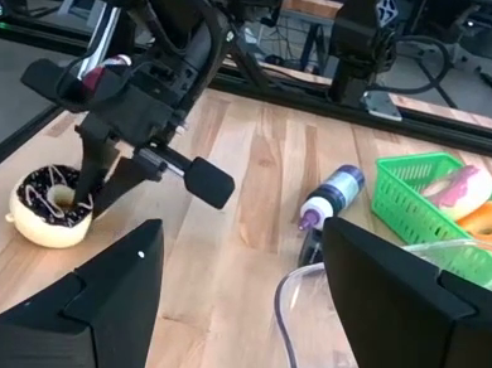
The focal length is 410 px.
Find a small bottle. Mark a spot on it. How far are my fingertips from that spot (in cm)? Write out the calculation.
Where the fingertips would meet: pixel (253, 239), depth ≈ 10.9 cm
Small bottle: pixel (334, 193), depth ≈ 40.0 cm
Ahead = object depth − fingertip depth = 40.0 − 10.9 = 29.1 cm
Right of the fingertips ≈ 10.8 cm
Down from the fingertips ≈ 0.5 cm
Total distance = √(ahead² + right² + down²) = √(29.1² + 10.8² + 0.5²) = 31.0 cm
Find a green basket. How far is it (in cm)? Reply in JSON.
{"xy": [421, 224], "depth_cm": 37.4}
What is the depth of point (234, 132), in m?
0.536
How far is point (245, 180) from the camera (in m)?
0.448
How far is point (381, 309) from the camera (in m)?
0.077
